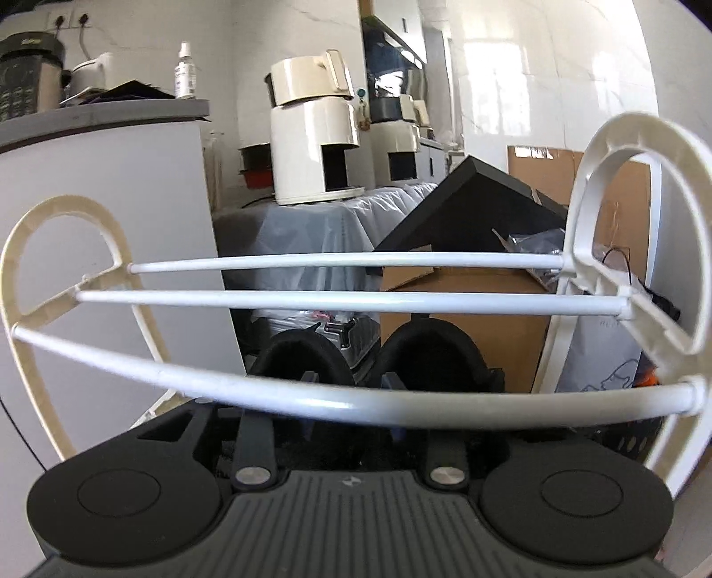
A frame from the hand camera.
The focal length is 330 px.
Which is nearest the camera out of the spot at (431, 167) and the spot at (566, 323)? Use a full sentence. Between the spot at (431, 167) and the spot at (566, 323), the one closer to the camera is the spot at (566, 323).
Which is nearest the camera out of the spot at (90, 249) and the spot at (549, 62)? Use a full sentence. Between the spot at (90, 249) and the spot at (549, 62), the one closer to the camera is the spot at (90, 249).
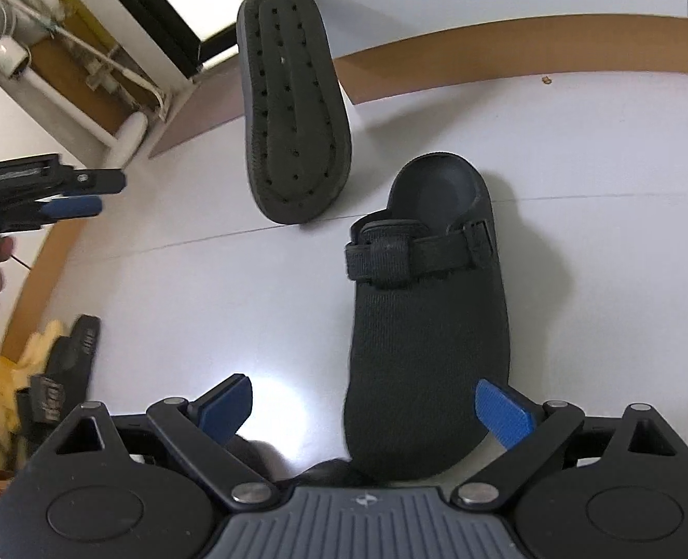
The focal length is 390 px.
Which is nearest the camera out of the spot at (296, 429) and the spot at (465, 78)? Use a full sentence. Between the spot at (296, 429) and the spot at (465, 78), the one closer to the camera is the spot at (296, 429).
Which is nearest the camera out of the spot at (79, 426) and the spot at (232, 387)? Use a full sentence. Between the spot at (79, 426) and the spot at (232, 387), the one closer to the camera is the spot at (79, 426).
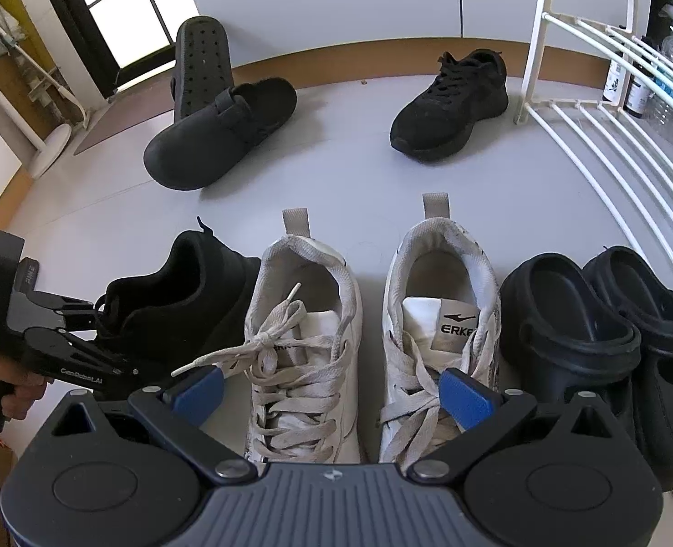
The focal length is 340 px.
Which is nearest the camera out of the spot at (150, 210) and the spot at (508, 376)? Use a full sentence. Between the spot at (150, 210) and the spot at (508, 376), the one closer to the camera is the spot at (508, 376).
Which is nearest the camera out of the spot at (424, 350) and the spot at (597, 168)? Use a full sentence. Between the spot at (424, 350) and the spot at (597, 168), the one closer to the camera is the spot at (424, 350).
